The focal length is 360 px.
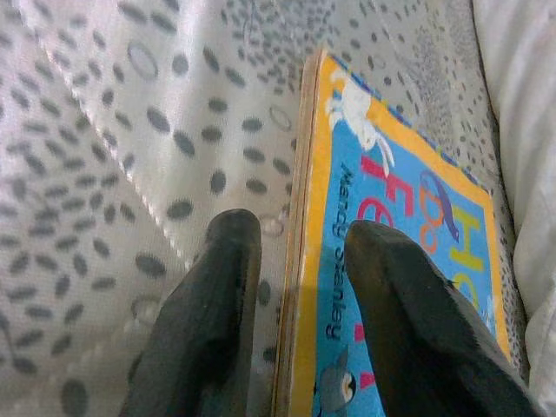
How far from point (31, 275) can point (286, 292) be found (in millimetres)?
68

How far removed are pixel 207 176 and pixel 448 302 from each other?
0.08 metres

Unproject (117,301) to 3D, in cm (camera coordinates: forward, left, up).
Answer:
(8.7, 4.1, -2.3)

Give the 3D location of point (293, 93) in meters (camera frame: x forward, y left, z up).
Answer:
(0.138, -0.003, 0.045)

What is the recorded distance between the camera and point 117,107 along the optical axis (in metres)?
0.10

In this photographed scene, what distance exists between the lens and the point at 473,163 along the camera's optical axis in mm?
262

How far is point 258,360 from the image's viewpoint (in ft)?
0.34

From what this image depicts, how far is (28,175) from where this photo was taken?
8.3 cm

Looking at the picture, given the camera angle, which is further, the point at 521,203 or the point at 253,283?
the point at 521,203

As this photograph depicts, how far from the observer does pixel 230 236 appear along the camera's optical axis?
0.09 metres

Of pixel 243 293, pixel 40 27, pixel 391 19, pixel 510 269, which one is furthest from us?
pixel 510 269

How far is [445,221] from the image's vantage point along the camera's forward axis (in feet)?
0.65

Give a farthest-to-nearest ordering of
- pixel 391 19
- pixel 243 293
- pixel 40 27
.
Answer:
pixel 391 19 > pixel 40 27 > pixel 243 293

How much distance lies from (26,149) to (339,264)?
0.326 ft

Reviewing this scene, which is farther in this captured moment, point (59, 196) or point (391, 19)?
point (391, 19)

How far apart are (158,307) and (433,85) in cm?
22.1

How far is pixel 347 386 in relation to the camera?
114 millimetres

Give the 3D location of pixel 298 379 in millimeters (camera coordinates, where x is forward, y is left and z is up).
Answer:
(101, -4, -49)

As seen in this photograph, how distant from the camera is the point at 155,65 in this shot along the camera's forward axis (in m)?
0.11

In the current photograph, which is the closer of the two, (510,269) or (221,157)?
(221,157)

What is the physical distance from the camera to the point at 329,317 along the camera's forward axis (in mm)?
116

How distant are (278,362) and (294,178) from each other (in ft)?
0.20
